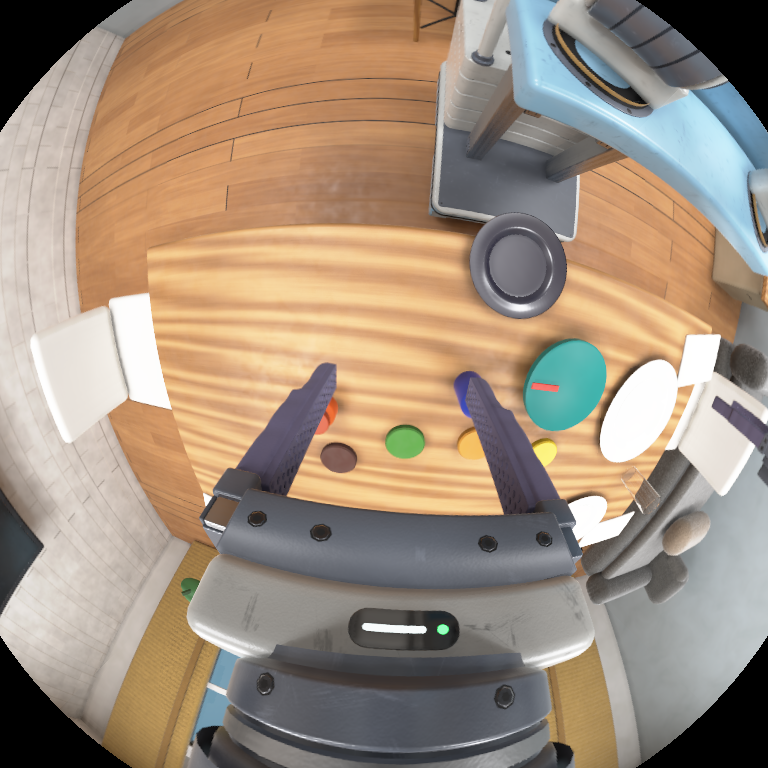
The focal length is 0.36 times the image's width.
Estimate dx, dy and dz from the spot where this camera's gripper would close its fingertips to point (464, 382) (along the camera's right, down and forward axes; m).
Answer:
(0.116, -0.001, 0.257)

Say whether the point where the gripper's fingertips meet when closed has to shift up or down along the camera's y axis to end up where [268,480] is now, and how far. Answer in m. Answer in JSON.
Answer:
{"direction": "down", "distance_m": 0.031}

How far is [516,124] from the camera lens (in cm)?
50.1

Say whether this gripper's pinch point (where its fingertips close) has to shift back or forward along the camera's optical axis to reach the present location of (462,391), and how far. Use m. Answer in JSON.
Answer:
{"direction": "forward", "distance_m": 0.243}

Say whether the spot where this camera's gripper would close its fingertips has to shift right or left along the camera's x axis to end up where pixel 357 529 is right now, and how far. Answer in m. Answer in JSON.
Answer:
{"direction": "left", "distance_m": 0.017}

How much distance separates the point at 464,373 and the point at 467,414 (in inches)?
3.28

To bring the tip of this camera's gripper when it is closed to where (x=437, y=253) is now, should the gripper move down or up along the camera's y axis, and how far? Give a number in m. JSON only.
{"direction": "up", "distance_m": 0.196}

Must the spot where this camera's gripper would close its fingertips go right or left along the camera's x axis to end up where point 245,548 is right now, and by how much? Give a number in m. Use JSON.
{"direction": "left", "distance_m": 0.040}

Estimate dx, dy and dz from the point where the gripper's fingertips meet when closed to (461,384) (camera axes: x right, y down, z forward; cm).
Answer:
(11.2, 0.2, 26.0)

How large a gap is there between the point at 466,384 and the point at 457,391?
0.074 feet

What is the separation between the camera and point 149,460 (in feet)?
5.832

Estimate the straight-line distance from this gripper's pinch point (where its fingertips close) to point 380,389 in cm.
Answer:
31.7

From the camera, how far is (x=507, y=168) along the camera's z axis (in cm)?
67.6

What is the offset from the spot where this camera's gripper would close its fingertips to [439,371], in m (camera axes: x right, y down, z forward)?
(0.083, -0.020, 0.294)

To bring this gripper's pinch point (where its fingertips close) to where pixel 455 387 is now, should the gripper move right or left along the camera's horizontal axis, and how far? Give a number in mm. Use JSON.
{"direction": "right", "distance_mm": 107}

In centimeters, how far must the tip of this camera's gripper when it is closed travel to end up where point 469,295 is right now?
29.9

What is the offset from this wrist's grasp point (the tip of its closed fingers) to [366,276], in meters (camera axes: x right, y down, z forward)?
(-0.038, -0.164, 0.235)

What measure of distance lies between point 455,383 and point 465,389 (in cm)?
4.8

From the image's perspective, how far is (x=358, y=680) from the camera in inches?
0.79

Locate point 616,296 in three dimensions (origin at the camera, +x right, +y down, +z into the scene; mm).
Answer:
(433, -163, 369)
